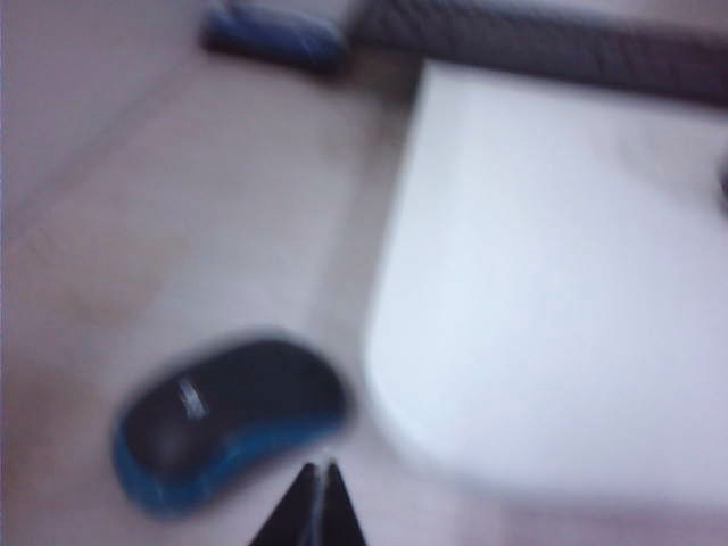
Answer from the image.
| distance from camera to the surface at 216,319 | 263mm. |
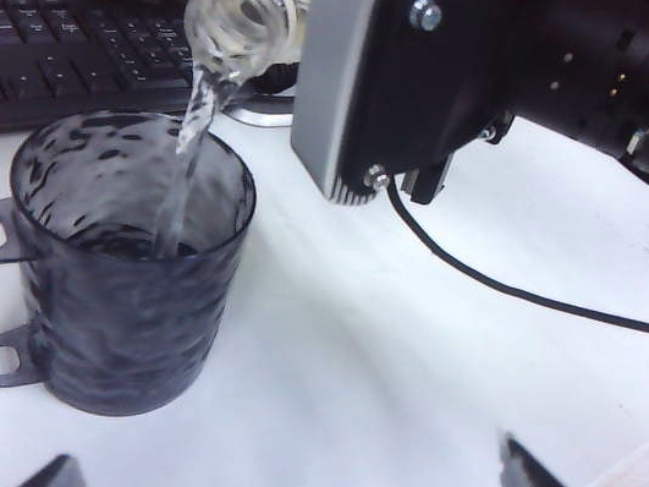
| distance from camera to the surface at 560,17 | 156mm. |
